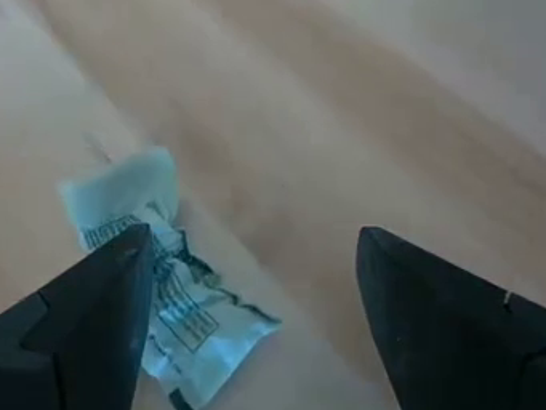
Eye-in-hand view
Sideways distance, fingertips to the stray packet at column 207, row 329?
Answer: 0.010 meters to the left
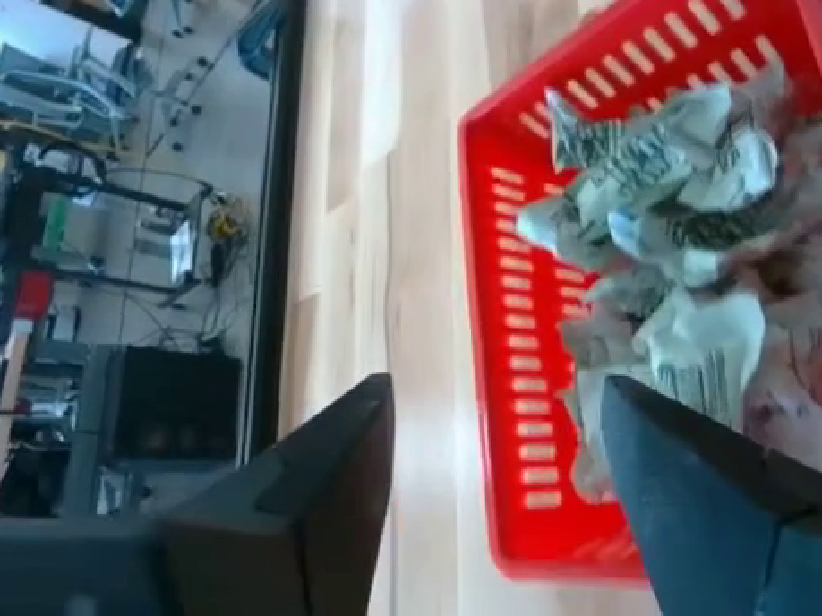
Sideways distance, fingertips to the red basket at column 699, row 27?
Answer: 0.062 meters to the right
